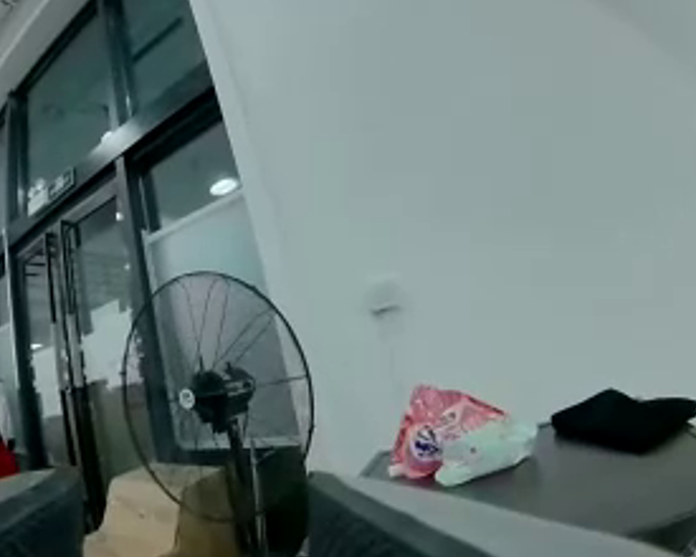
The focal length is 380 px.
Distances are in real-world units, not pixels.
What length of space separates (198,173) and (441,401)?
1820mm

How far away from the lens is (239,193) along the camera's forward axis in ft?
6.10

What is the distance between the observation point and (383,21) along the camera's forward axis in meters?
1.34

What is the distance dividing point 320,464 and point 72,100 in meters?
3.41

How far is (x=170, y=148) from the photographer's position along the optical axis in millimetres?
2107

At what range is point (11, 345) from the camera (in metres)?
2.32

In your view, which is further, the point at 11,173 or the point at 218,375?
the point at 11,173

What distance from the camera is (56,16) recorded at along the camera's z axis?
2483 millimetres

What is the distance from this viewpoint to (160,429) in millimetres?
1848

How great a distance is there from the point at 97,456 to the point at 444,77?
2.85m

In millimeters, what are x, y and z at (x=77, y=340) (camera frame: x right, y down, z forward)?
(-1794, 434, 2106)

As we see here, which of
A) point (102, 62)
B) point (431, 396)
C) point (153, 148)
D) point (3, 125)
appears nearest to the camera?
point (431, 396)

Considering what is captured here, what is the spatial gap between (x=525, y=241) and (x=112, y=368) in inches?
88.29

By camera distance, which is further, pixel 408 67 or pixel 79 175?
pixel 79 175

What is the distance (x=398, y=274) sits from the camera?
127.6 centimetres

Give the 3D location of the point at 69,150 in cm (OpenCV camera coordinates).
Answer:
(-219.8, -112.3, 247.5)

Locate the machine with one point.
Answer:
(659, 500)

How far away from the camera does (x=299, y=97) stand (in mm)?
1424
